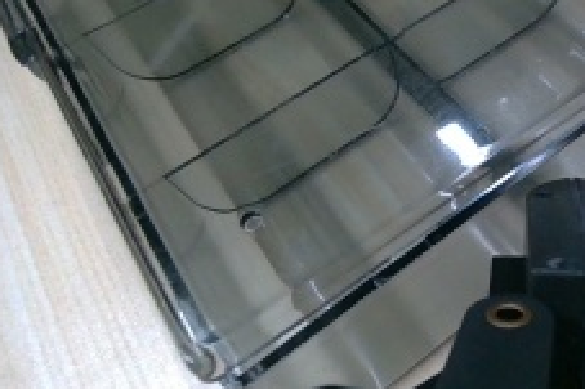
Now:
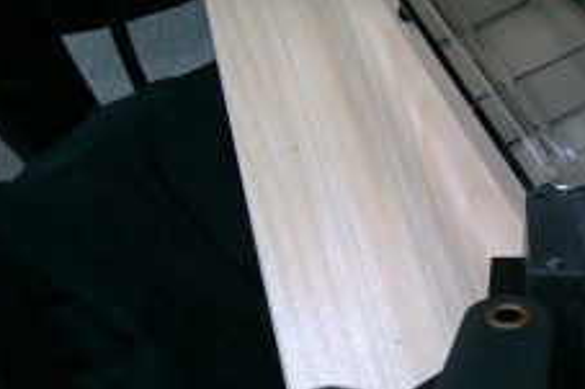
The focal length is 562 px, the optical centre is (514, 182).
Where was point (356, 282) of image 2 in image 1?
out of view
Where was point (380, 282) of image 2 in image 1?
out of view
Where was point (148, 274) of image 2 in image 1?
out of view
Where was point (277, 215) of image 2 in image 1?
out of view
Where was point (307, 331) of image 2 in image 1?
out of view
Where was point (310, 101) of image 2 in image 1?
out of view
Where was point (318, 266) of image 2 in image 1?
out of view
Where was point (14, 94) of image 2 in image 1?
out of view
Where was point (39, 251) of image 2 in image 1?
out of view
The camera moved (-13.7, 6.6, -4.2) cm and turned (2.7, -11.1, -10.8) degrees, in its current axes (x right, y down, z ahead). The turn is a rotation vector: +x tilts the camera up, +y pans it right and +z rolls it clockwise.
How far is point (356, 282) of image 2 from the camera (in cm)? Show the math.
Same point in image 1: out of view, so can't triangulate
Estimated depth ≈ 16.3 cm
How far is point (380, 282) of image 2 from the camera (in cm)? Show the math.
Same point in image 1: out of view, so can't triangulate
Estimated depth ≈ 16.1 cm
